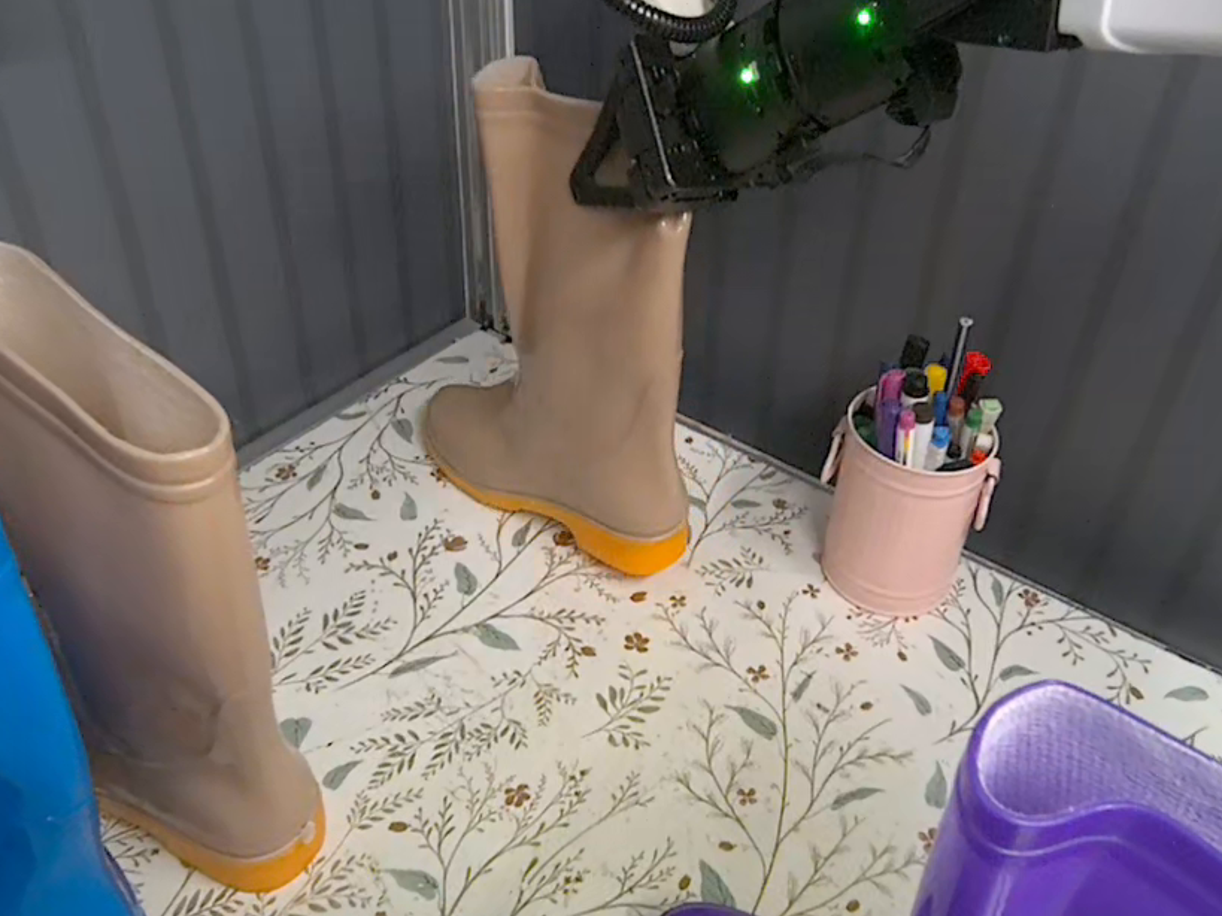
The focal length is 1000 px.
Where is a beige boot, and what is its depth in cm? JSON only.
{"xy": [96, 434], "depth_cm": 32.0}
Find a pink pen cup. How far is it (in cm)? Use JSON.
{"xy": [901, 515], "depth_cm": 62.8}
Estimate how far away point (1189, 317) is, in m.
0.62
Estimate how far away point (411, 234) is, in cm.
84.7
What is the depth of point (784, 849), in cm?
54.0
